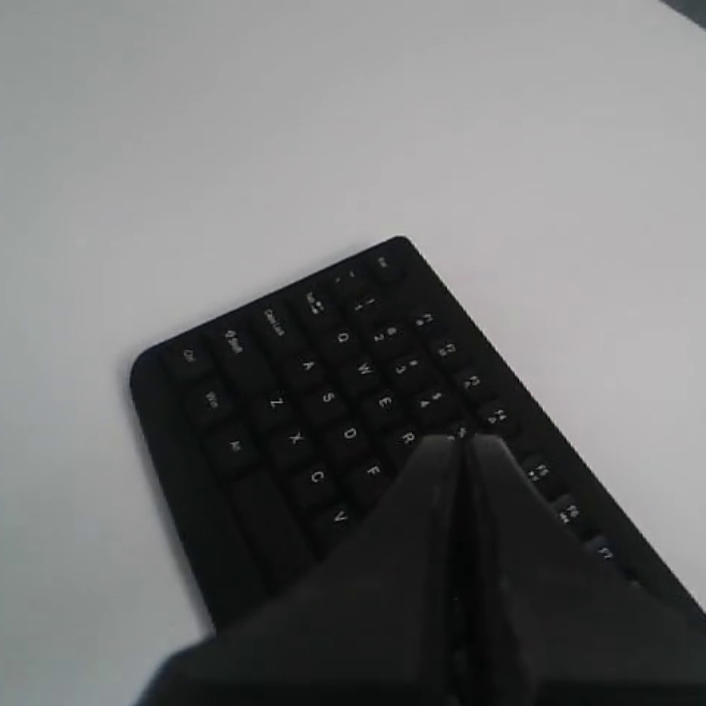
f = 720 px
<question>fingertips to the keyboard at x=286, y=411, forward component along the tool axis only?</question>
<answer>Approx. 0.163 m.</answer>
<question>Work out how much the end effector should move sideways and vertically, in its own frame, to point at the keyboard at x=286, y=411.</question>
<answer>0.066 m to the left, 0.062 m down.</answer>
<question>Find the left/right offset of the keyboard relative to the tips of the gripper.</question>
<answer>0.066 m to the left.</answer>
